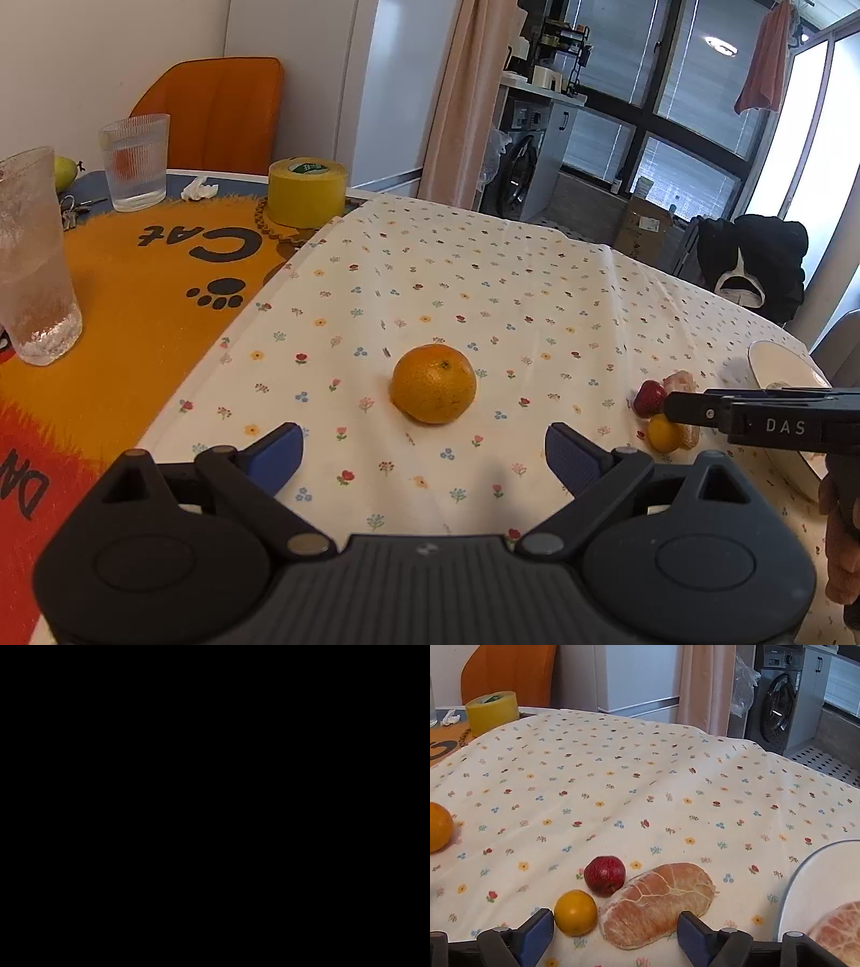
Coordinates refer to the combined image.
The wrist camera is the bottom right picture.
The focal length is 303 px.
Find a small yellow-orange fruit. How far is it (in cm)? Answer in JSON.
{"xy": [576, 913], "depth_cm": 15.7}
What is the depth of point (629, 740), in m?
0.354
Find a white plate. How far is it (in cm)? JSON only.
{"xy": [803, 875], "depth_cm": 14.4}
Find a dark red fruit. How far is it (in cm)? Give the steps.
Position in the image: (604, 875)
Edge pixels: (589, 887), (622, 862)
Apparent size = √((622 - 589)² + (887 - 862)²) = 41 px
Real size ≈ 2.5 cm
Depth = focal length × real size / apparent size = 303 × 2.5 / 41 = 18.5 cm
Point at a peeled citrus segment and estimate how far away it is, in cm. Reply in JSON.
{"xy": [656, 905], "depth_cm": 15.4}
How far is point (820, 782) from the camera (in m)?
0.287
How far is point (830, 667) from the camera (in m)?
1.683
